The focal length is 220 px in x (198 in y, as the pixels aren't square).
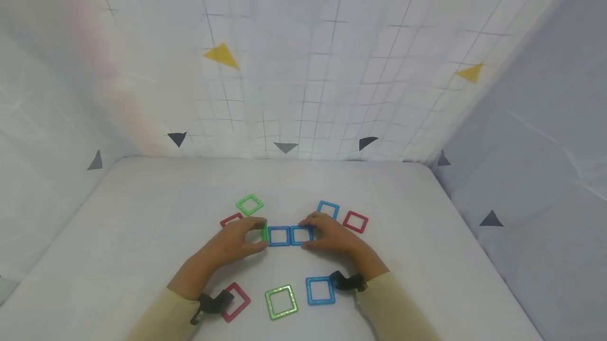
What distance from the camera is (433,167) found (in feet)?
2.560

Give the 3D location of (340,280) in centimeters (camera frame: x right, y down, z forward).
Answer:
(8.9, 24.5, 46.1)

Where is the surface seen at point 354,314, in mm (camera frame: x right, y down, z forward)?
(112, 309, 441)

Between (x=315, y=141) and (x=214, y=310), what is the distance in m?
0.522

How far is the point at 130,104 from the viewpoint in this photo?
0.545 metres

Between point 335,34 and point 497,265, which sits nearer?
point 335,34

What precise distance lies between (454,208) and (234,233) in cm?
60.6

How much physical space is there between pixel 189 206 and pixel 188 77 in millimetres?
362

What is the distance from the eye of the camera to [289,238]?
542 millimetres

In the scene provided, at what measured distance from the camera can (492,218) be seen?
0.558 metres

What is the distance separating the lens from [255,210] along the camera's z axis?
1.943 feet

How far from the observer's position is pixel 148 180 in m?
0.654

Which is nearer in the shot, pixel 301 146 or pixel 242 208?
pixel 242 208

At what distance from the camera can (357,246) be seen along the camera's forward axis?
45.5 centimetres

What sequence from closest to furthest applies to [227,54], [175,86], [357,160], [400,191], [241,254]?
[241,254]
[227,54]
[175,86]
[400,191]
[357,160]

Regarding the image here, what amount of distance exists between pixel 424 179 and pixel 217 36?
0.717 meters

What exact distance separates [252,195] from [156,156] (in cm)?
35.7

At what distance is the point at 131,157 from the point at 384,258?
0.791m

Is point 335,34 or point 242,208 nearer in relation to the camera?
point 335,34

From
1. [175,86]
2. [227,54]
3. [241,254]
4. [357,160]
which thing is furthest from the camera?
[357,160]

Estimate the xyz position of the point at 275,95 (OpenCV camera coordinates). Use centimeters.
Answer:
(-5.3, -21.1, 56.0)

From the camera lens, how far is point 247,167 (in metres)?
0.731

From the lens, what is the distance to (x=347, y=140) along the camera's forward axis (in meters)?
0.707
